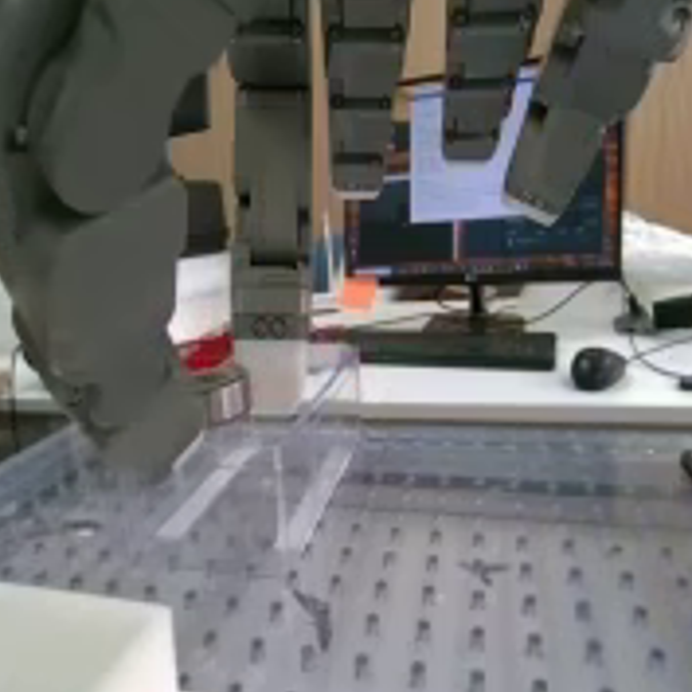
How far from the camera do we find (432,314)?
123.3 centimetres

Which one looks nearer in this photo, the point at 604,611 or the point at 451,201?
the point at 604,611

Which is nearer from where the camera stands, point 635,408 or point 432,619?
point 432,619

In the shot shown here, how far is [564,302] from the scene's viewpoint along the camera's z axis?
1.264m

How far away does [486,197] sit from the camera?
3.530 feet

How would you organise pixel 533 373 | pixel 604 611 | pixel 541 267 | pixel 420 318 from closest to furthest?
pixel 604 611 → pixel 533 373 → pixel 541 267 → pixel 420 318

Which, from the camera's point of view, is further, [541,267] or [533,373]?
[541,267]

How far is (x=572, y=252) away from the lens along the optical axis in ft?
3.339

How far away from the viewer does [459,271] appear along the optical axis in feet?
3.617

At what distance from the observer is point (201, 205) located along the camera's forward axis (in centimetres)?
129.8

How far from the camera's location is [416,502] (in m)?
0.370

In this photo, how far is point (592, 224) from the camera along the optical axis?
1003 mm

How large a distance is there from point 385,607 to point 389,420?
50.4cm

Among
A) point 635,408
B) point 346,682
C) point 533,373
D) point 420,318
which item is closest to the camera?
point 346,682

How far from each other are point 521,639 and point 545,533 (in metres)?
0.088

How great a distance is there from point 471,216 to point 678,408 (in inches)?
20.16

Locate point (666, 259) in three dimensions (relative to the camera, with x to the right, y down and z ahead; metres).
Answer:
(0.613, -0.124, 1.034)

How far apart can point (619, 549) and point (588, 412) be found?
434 mm

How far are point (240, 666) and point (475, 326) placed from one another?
2.906 ft

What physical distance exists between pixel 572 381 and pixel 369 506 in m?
0.530

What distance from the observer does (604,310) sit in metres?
1.191

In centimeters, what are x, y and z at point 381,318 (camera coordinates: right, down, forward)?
(8.2, -4.8, 125.8)

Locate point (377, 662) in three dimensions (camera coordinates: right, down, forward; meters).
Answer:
(0.014, 0.109, 0.242)
